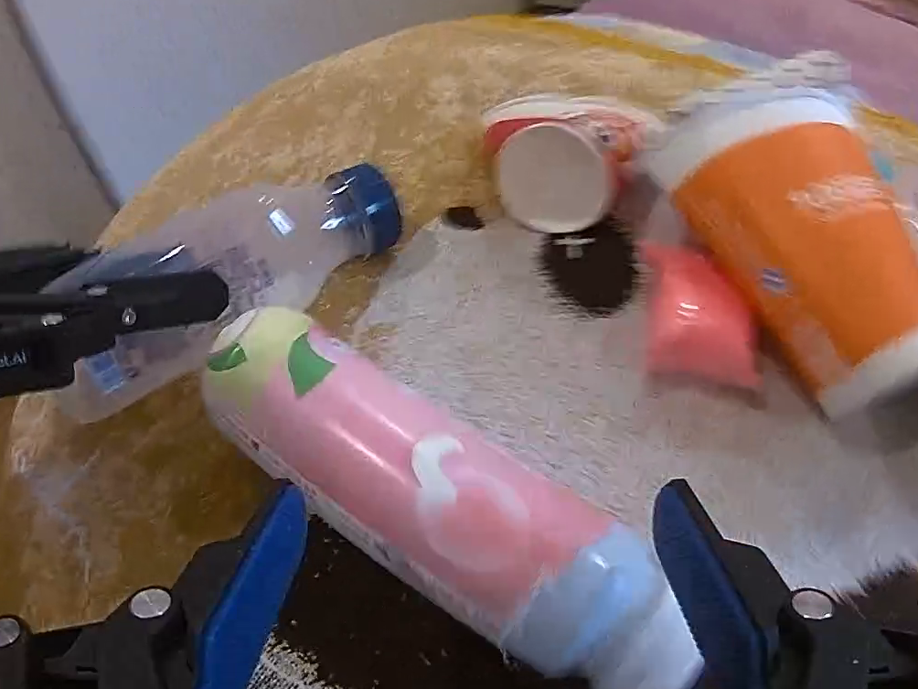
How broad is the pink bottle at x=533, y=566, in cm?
Around 4.1 cm across.
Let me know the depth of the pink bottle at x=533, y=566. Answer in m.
Its depth is about 0.122 m.
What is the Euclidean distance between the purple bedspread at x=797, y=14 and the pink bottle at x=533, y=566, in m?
Approximately 1.204 m.
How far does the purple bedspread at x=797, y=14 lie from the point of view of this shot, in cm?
The camera is 85.7 cm from the purple bedspread at x=797, y=14.
